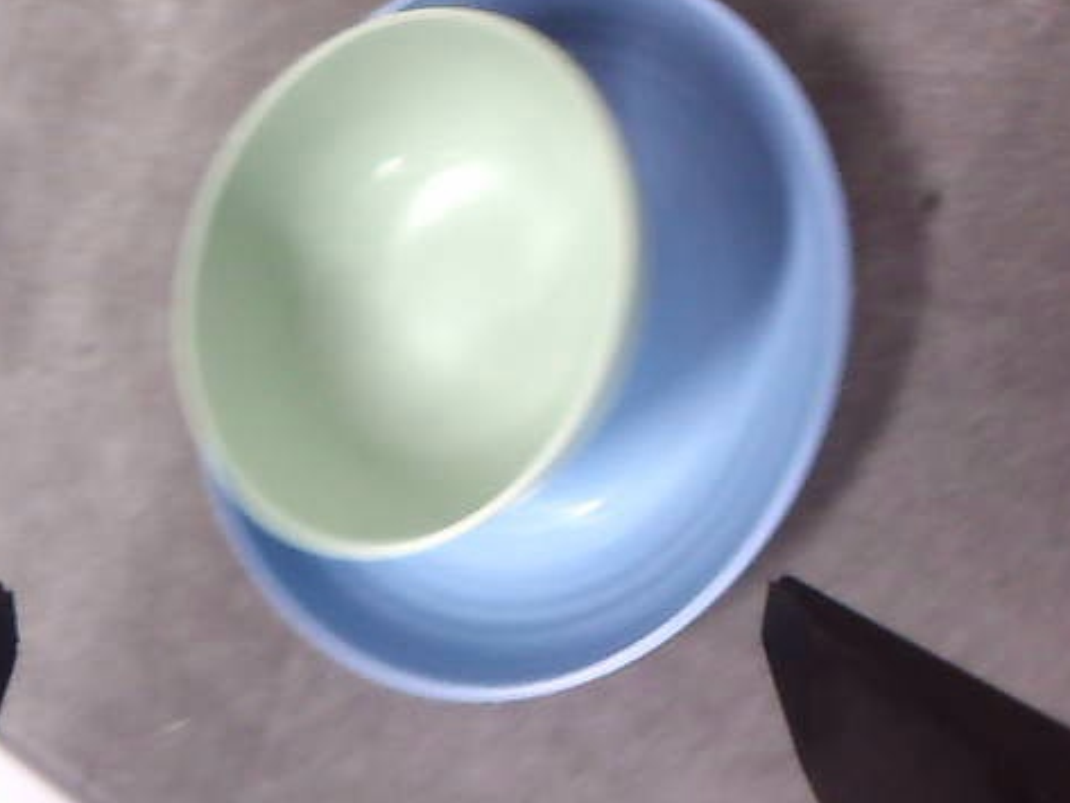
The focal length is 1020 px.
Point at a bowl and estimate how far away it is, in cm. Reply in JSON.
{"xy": [406, 281], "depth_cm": 31.3}
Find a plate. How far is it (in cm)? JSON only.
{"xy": [734, 396], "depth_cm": 25.9}
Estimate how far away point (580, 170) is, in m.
0.270
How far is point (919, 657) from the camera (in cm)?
9.9
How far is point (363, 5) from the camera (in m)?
0.344
